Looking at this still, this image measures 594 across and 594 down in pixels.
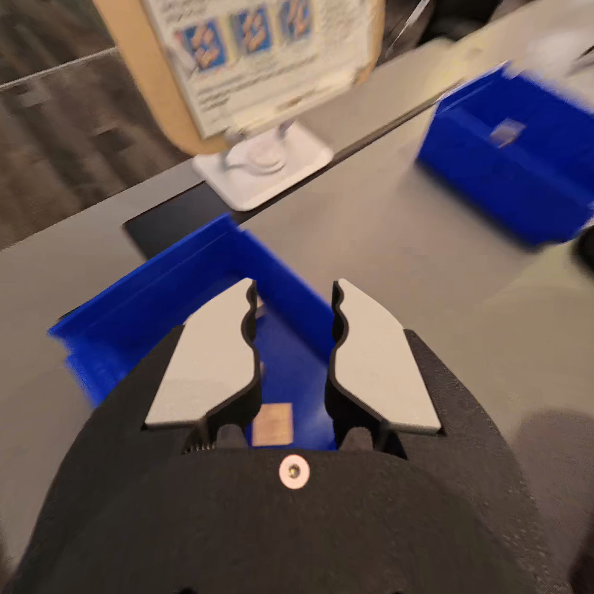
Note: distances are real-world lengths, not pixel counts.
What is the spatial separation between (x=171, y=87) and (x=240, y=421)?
1.044 feet

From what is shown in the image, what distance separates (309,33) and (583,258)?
0.534m

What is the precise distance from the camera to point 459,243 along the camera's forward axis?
0.419 metres

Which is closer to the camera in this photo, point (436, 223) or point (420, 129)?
point (436, 223)

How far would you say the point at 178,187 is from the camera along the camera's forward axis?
1.437ft

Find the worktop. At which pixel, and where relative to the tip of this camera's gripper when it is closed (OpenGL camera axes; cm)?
[385,289], offset (13.7, 0.4, -23.6)

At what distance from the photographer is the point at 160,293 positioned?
0.990 ft

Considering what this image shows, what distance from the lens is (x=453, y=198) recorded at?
460 mm

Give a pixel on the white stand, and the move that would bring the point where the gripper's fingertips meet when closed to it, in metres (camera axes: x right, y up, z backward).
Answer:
[266, 167], offset (-0.054, 0.229, -0.311)

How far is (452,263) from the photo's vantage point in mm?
403

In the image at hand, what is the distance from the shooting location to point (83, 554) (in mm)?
39

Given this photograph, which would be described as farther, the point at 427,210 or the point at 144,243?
the point at 427,210

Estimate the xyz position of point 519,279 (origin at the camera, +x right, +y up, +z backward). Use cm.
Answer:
(35.4, 2.8, -39.6)

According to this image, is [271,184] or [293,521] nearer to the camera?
[293,521]

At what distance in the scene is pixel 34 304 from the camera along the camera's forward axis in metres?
0.345

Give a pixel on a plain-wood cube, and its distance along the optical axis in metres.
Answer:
(272,424), 0.266 metres

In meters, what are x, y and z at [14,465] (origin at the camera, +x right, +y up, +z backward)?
(-0.312, -0.186, -0.276)

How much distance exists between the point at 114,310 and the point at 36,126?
2.133 metres

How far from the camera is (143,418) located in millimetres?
62

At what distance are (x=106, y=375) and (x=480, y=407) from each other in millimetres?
300
